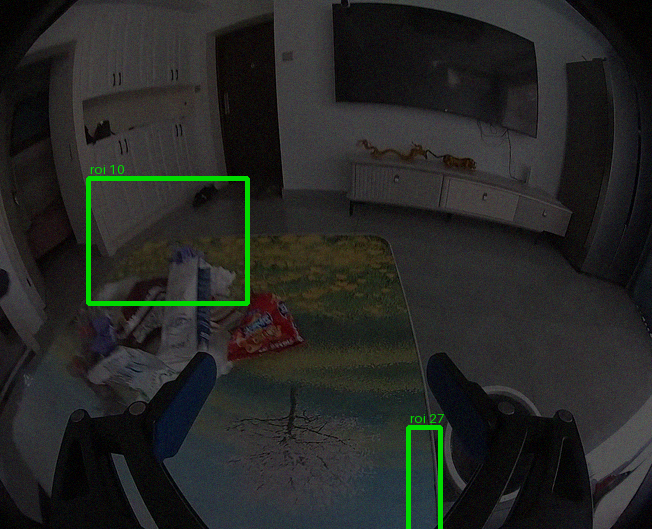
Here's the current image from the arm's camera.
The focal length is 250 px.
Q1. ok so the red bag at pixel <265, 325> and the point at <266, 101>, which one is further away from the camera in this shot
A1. point at <266, 101>

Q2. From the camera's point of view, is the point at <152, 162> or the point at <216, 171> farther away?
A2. point at <216, 171>

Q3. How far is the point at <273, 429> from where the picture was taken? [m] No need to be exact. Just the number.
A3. 0.2

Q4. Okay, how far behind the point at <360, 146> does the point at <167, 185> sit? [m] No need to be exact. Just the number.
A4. 0.4

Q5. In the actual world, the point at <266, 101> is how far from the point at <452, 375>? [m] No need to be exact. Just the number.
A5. 2.9

